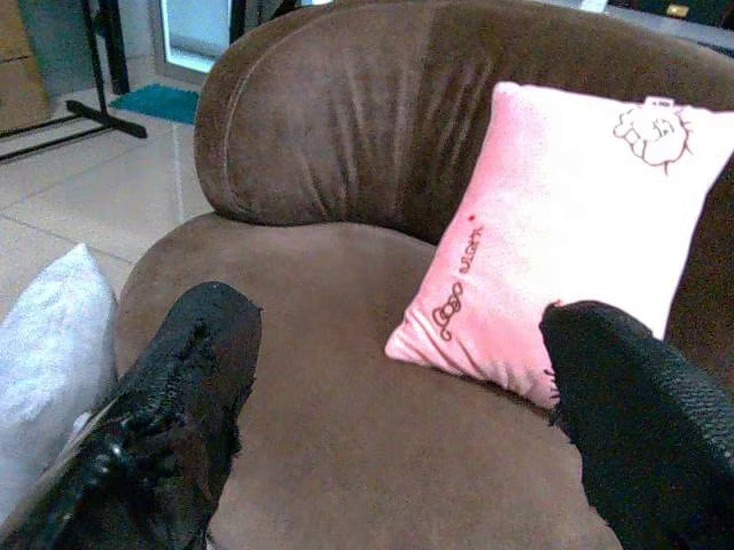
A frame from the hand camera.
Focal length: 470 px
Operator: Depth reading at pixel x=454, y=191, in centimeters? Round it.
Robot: 72 cm
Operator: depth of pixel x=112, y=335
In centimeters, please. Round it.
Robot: 54 cm
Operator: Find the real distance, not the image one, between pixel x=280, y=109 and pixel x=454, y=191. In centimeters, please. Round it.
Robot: 29 cm
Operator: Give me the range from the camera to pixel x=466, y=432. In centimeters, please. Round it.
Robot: 46 cm
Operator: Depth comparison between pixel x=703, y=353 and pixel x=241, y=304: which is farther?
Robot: Pixel x=703, y=353
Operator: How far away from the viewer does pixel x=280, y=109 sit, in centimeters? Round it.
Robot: 66 cm
